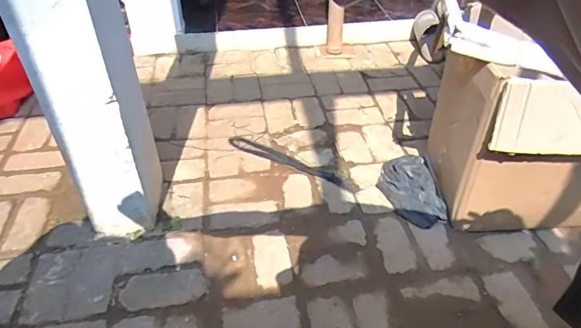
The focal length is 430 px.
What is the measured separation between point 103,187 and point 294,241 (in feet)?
1.680

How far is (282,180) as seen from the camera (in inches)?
54.33

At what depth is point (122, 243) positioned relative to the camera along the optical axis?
3.848 ft

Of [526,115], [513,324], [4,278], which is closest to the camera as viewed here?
[526,115]

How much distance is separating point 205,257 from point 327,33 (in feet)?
4.640

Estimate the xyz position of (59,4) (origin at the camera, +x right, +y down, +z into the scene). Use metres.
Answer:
(-0.424, -0.292, 0.798)

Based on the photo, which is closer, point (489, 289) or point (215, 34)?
point (489, 289)

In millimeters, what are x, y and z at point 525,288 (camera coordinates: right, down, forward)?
(567, 300, 1044)

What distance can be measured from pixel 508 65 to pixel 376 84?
96.0cm

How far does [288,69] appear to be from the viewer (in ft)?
6.570

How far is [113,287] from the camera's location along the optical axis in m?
1.062

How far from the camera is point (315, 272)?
3.595 feet

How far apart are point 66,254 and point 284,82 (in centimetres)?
111.8

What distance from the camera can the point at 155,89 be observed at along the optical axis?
1854 mm

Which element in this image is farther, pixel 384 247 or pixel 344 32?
pixel 344 32

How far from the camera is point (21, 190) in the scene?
136.1 cm

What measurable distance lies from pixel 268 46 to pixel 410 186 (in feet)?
3.952

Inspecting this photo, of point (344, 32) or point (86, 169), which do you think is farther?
point (344, 32)

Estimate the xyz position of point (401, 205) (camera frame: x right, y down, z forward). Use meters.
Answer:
(0.320, 0.121, 1.247)

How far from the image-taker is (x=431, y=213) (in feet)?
3.960

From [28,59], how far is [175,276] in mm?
585

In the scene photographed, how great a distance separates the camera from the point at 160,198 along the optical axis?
1.285 metres

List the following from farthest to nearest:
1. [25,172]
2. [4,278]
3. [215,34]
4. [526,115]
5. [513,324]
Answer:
[215,34] > [25,172] > [4,278] > [513,324] > [526,115]
